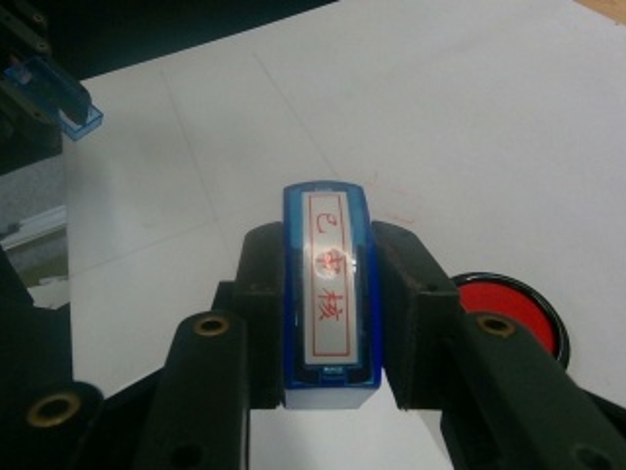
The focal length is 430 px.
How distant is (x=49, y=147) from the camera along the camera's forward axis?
0.234 metres

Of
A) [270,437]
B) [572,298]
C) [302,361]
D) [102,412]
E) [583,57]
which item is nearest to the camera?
[102,412]

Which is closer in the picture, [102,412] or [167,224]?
[102,412]

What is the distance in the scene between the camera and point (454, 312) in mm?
75

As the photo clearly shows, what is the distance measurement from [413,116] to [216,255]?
19.0cm

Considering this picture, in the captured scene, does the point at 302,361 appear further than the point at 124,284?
No

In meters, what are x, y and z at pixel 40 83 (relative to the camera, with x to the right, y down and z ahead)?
(-0.160, -0.089, 0.239)

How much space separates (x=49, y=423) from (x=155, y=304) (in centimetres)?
21.7

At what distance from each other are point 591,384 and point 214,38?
1.683 ft

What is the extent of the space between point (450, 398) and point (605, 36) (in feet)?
1.414

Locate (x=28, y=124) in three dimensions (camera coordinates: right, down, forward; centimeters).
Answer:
(-15.7, -6.1, 22.5)

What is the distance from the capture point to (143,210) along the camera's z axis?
30.9cm

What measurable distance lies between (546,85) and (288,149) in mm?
213

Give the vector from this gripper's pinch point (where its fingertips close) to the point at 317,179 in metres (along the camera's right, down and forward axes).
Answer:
(0.001, -0.047, 0.200)

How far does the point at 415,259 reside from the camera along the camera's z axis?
0.086m

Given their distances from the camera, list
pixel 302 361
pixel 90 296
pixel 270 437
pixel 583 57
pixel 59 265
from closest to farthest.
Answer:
pixel 302 361
pixel 270 437
pixel 90 296
pixel 583 57
pixel 59 265

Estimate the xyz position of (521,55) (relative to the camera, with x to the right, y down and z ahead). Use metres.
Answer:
(0.179, -0.154, 0.375)

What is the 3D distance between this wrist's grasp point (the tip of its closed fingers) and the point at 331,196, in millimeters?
23

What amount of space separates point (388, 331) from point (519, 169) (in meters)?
0.254

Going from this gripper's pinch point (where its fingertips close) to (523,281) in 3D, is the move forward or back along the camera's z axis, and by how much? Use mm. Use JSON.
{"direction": "forward", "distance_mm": 133}

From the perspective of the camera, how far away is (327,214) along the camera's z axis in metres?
0.093

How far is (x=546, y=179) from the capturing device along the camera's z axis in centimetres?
29.0

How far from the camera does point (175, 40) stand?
521 millimetres

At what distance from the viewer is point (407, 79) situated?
0.371 m

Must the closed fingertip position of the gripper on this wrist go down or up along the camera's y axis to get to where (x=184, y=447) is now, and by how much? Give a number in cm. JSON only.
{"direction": "down", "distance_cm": 1.8}

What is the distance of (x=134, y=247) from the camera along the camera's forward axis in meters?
0.289

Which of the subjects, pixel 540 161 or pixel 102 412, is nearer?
pixel 102 412
